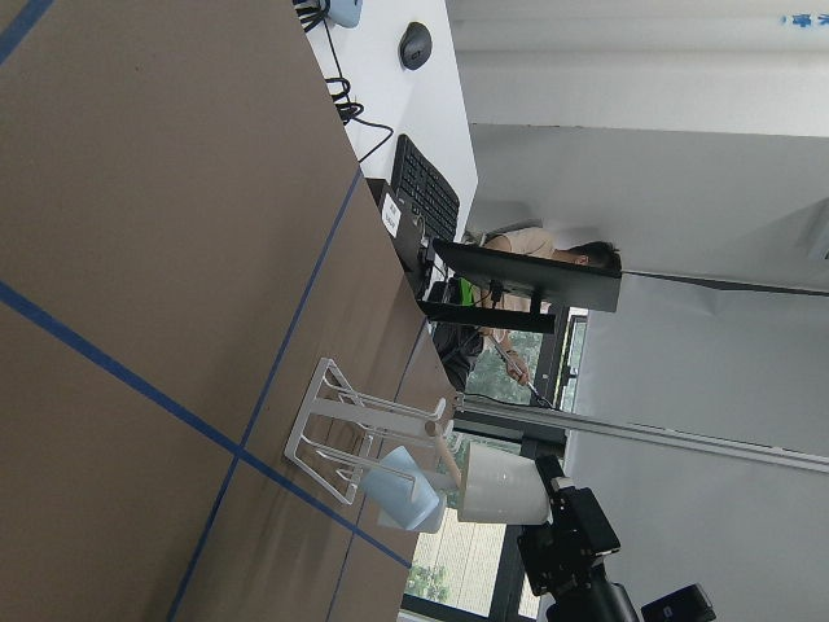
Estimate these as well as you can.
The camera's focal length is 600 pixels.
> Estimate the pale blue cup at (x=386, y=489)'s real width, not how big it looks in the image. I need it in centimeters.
About 7.9 cm
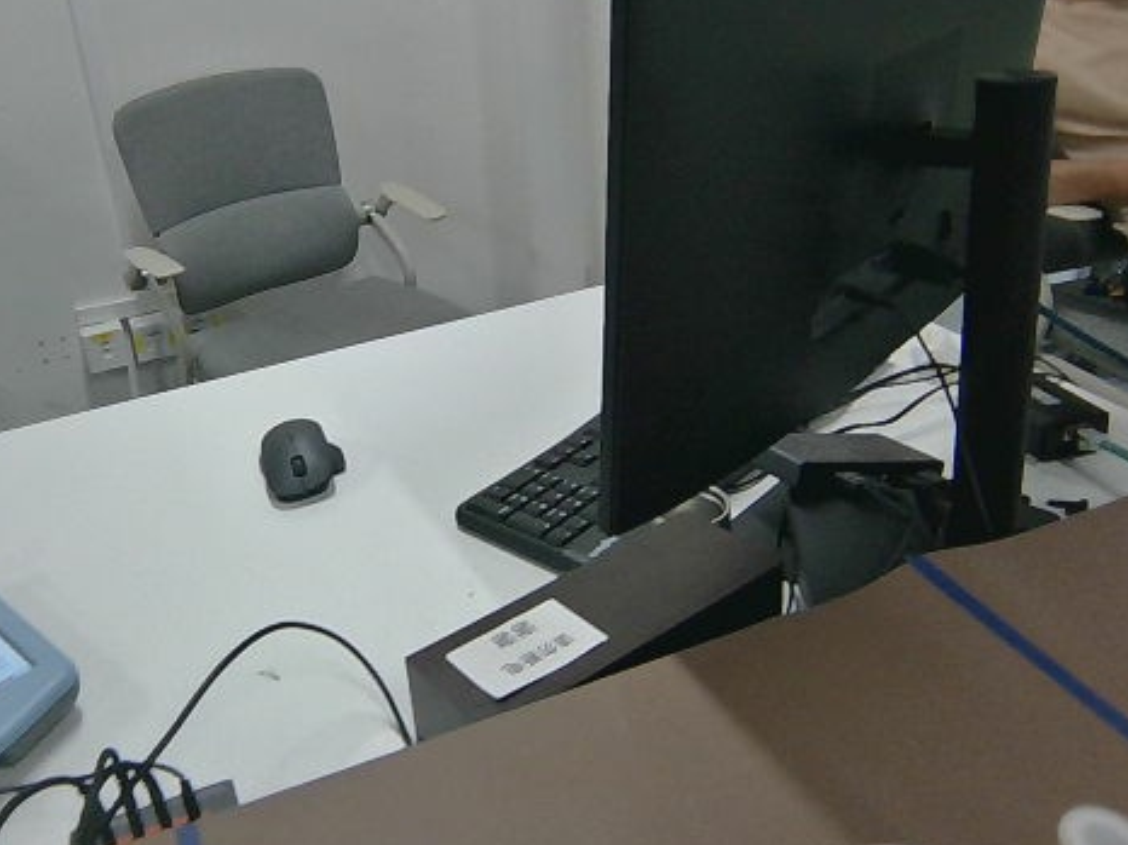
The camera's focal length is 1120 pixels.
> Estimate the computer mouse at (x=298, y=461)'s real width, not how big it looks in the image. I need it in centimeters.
About 6.7 cm
